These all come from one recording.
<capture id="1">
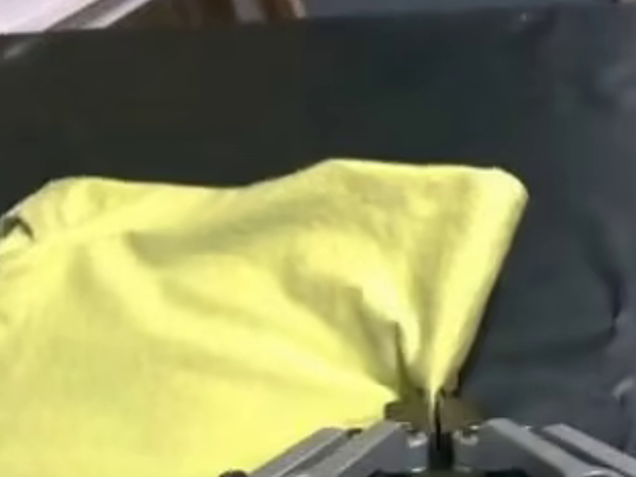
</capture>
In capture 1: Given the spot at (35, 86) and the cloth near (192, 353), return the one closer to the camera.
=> cloth near (192, 353)
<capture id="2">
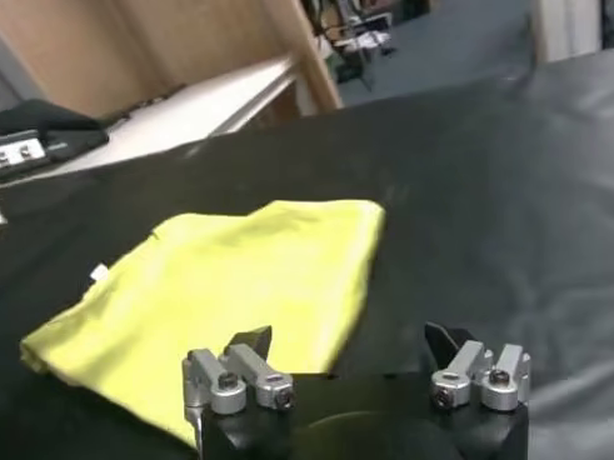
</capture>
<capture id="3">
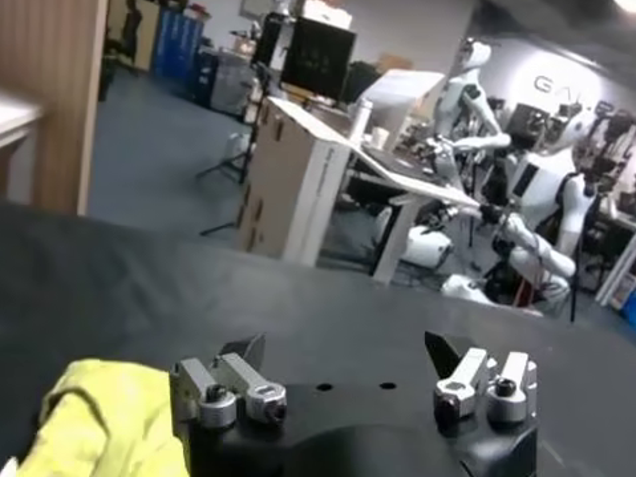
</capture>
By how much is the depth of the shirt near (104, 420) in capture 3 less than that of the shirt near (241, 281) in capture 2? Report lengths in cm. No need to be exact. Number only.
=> 5
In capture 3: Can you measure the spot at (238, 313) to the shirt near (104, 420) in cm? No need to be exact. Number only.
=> 21
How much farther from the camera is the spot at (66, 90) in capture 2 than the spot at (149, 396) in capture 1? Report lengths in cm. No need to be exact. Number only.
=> 173
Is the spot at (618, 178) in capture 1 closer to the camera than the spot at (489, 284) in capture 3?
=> yes
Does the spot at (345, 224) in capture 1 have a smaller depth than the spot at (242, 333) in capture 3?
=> yes
